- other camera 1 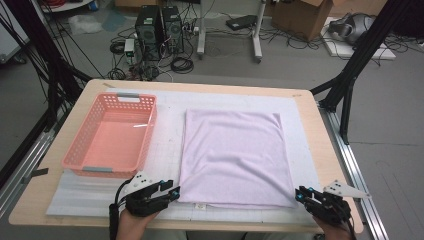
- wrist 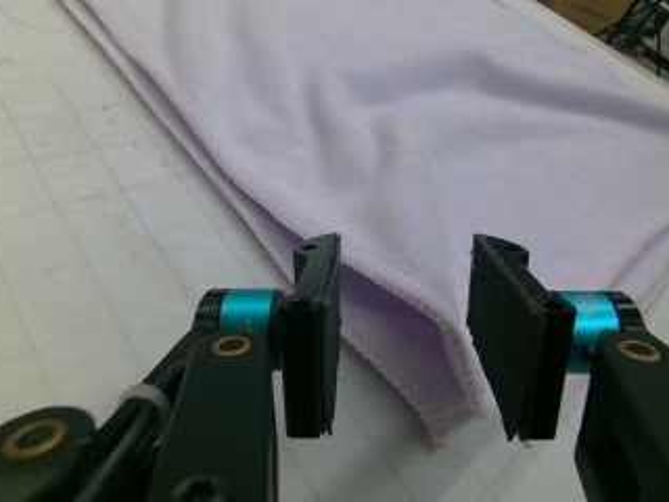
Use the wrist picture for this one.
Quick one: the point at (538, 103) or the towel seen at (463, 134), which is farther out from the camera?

The point at (538, 103).

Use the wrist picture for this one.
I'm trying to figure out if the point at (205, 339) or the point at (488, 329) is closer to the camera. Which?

The point at (205, 339).

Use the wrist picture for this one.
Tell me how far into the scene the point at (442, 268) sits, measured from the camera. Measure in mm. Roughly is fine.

168mm.

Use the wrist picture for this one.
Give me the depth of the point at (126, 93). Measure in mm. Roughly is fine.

196mm.

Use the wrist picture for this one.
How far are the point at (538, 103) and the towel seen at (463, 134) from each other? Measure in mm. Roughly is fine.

99mm.

